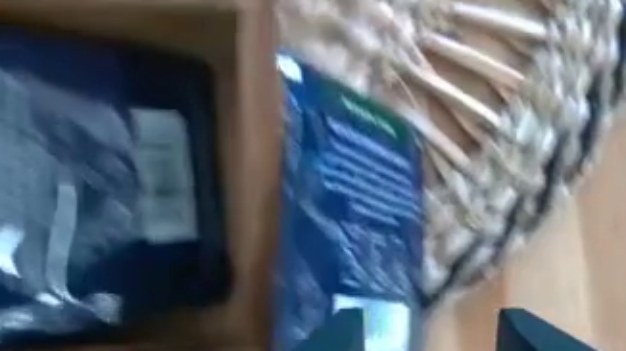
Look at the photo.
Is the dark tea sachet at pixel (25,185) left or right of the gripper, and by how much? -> Roughly 8.3 centimeters to the left for the dark tea sachet at pixel (25,185).
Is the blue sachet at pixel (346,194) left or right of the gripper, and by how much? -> Roughly 1.9 centimeters to the left for the blue sachet at pixel (346,194).
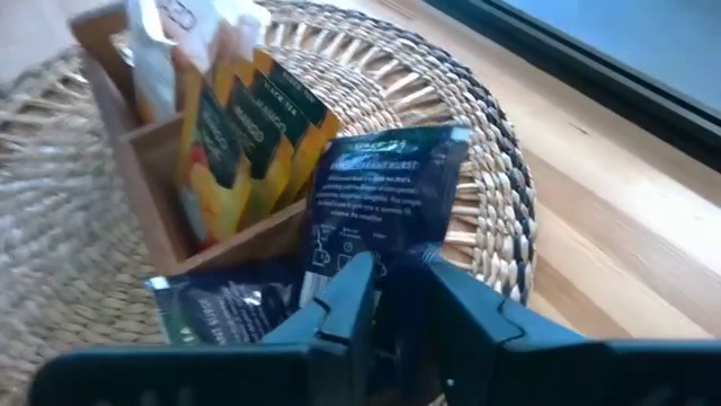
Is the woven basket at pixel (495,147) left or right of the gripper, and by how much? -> Roughly 6.6 centimeters to the right for the woven basket at pixel (495,147).
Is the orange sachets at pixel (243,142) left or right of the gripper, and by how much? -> Roughly 6.2 centimeters to the left for the orange sachets at pixel (243,142).
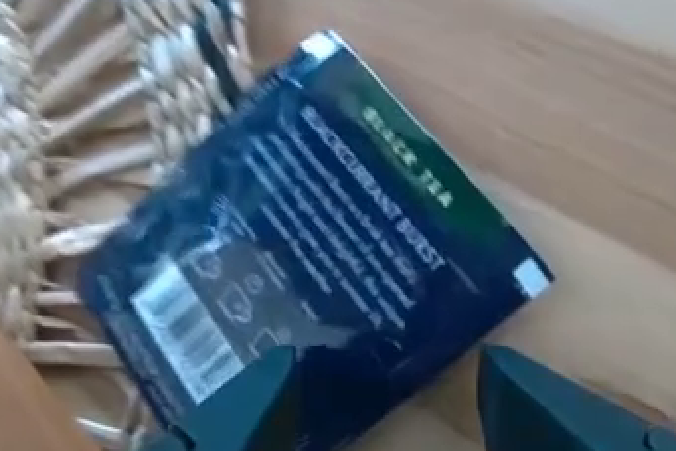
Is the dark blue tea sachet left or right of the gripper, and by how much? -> Roughly 1.6 centimeters to the left for the dark blue tea sachet.
